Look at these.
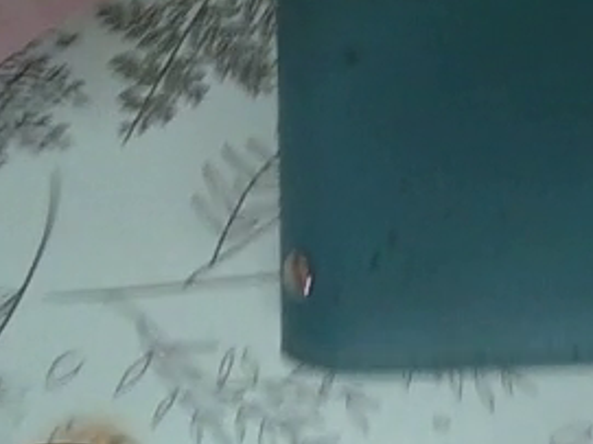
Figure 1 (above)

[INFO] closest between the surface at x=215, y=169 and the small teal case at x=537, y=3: small teal case at x=537, y=3
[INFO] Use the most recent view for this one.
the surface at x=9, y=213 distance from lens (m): 0.155
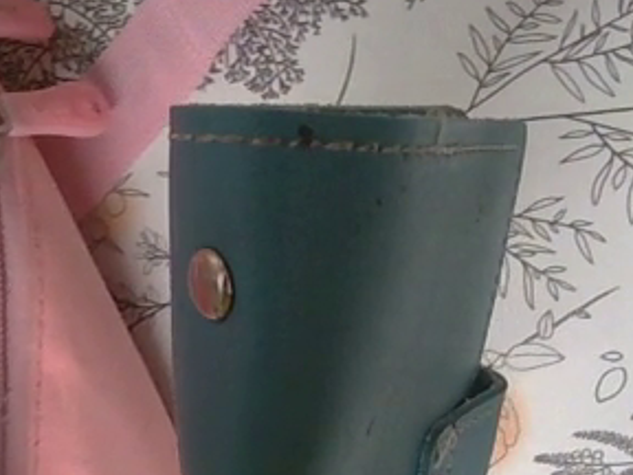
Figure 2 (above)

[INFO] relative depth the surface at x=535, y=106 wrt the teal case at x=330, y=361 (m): 0.104
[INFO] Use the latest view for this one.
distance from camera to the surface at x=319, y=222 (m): 0.079
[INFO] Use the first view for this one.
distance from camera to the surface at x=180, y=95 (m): 0.146
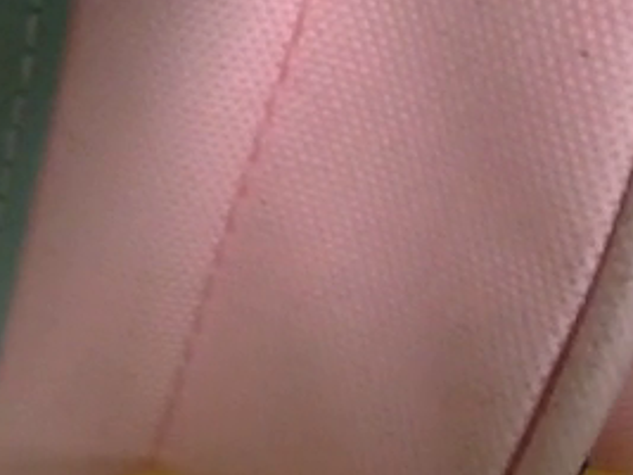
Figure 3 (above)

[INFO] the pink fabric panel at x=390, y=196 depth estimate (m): 0.078
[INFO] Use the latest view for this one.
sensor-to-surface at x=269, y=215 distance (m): 0.081
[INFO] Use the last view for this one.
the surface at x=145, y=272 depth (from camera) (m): 0.085
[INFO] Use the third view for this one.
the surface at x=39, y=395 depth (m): 0.092
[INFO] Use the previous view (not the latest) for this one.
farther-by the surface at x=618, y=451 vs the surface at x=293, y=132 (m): 0.111
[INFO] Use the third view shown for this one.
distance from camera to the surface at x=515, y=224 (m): 0.074
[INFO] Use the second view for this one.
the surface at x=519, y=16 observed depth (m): 0.185
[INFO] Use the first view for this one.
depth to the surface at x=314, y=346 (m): 0.145
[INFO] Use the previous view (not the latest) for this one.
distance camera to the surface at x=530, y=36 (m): 0.184
